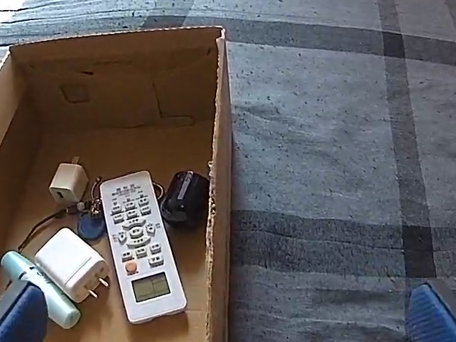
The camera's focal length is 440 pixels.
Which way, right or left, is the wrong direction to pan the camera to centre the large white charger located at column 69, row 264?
Right
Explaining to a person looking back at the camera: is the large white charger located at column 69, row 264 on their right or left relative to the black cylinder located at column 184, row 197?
Right
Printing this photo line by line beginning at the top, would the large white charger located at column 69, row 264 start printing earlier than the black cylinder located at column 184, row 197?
No
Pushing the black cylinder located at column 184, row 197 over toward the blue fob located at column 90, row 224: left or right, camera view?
Left
